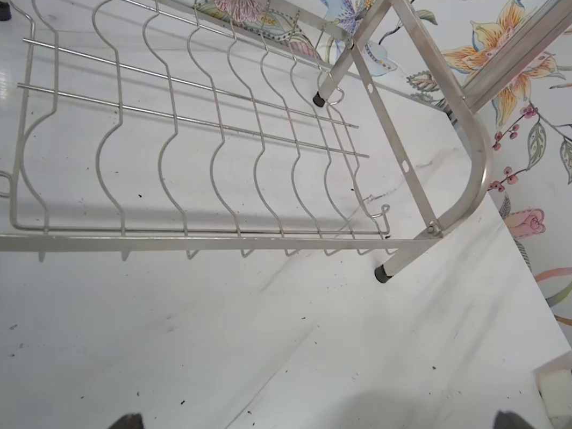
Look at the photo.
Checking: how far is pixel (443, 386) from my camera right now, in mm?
Pixel (443, 386) sits about 321 mm away.

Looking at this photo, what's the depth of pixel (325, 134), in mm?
Maybe 439 mm.

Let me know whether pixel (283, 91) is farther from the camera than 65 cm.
no

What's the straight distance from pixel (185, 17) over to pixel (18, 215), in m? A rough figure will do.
It's about 0.28 m.

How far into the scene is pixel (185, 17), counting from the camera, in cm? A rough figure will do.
Somewhere near 43 cm.

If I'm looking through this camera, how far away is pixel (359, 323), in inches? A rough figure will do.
It's 12 in away.

